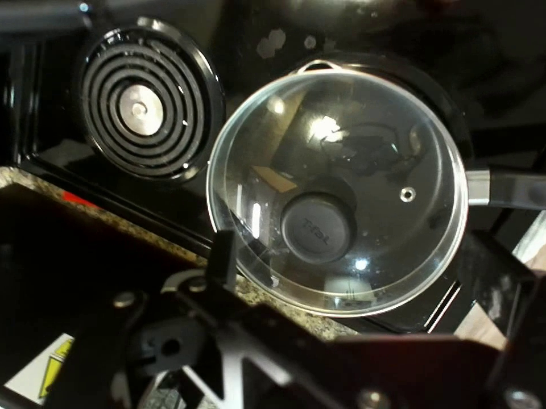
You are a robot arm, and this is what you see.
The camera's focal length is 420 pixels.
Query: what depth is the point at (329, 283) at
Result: approx. 12.5 inches
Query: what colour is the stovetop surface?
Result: The stovetop is black.
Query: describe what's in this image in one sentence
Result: A wrist camera looks down at a black stovetop with a coil burner on the left and a pan covered by a clear glass lid on the right, with dark gripper parts along the bottom.
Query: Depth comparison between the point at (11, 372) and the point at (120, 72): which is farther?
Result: the point at (120, 72)
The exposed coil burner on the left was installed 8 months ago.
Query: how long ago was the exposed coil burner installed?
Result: 8 months ago
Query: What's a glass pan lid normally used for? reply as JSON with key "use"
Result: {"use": "covering a pan to keep in heat and steam while letting you see the food"}
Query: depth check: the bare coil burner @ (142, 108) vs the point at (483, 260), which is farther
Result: the bare coil burner @ (142, 108)
